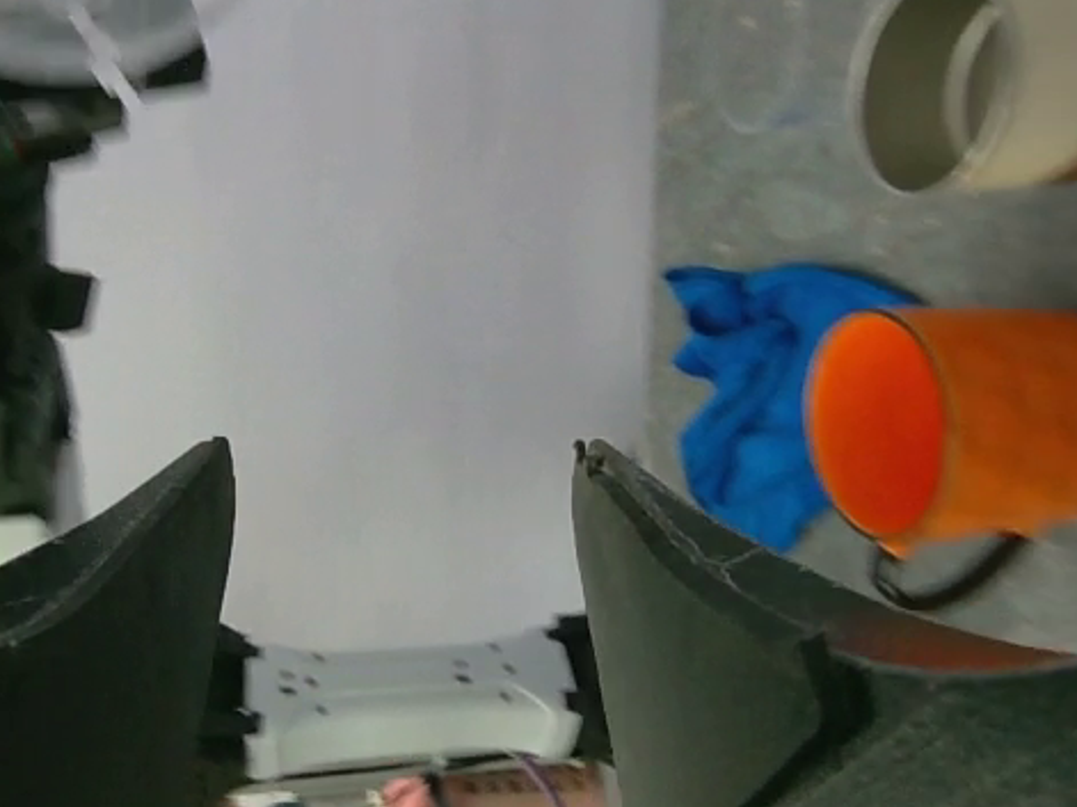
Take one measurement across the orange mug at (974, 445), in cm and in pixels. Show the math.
True span ≈ 8.2 cm
Edges: (974, 309), (974, 533)
Span in the image = 533 - 309 = 224 px
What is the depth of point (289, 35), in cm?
75.1
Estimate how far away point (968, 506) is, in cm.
30.5
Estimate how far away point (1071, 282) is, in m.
0.34
